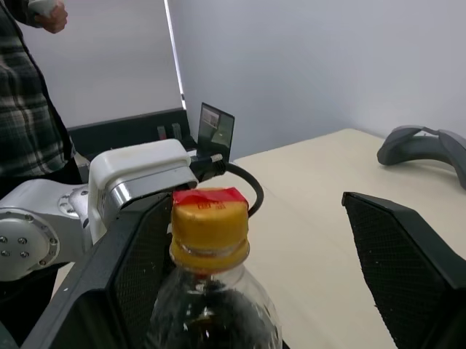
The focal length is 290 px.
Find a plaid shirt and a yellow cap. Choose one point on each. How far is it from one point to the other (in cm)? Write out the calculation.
Plaid shirt: pixel (36, 147), depth ~ 72.2 cm
Yellow cap: pixel (209, 217), depth ~ 9.5 cm
Offset in the image plane ~ 48.2 cm
Depth offset = 72.2 - 9.5 = 62.7 cm
Distance = sqrt(offset in the image plane**2 + depth offset**2) = sqrt(48.2**2 + 62.7**2) = 79.1 cm
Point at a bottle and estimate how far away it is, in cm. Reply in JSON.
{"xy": [211, 305], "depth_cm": 10.9}
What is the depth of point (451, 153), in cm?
45.7
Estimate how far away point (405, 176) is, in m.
0.53
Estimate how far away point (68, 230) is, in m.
0.21
